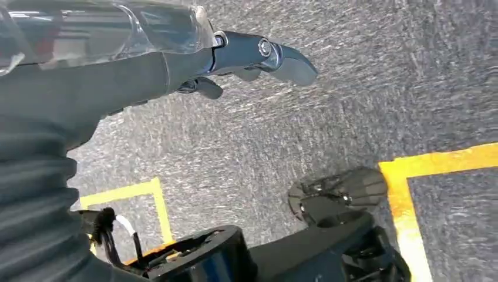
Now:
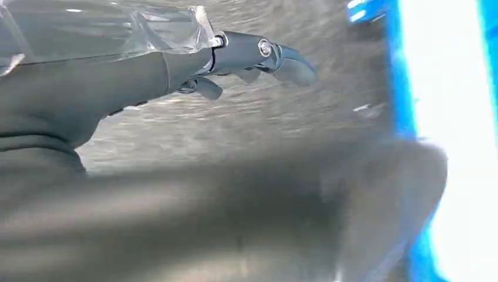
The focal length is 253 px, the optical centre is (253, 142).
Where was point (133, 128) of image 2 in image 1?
[212, 127]
